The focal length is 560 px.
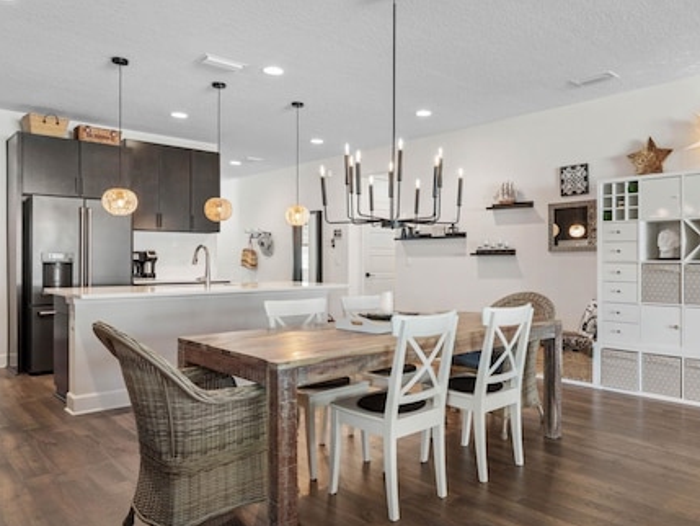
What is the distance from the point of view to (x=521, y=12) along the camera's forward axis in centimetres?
332

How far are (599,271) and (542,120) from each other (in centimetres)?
177

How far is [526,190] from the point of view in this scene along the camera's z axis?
572 cm

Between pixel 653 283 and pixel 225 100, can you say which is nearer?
pixel 653 283

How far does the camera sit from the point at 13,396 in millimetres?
4984

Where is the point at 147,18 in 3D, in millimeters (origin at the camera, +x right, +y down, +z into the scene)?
(-1236, -1512, 3634)

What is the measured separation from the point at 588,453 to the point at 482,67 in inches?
115

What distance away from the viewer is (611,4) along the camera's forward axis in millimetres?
3146

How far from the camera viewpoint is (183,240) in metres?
7.52

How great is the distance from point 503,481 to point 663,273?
2.47m

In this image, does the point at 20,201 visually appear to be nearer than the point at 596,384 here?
No

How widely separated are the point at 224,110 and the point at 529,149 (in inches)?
124

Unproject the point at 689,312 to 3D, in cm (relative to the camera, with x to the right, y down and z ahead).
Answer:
(264, 39, 411)

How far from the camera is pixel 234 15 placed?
354 cm

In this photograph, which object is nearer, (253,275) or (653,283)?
(653,283)

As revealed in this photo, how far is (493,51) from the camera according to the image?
3971mm

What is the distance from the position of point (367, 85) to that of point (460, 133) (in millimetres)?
1909

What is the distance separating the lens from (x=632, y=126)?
480 centimetres

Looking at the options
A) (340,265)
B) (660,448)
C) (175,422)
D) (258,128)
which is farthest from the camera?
(340,265)

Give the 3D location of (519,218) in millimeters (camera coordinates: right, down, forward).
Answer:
(1808, -476, 5804)

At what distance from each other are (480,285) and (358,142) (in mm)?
2465

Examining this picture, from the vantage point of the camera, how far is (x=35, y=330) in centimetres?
580

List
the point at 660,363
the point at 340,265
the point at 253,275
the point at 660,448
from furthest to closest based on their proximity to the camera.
the point at 253,275 > the point at 340,265 > the point at 660,363 > the point at 660,448
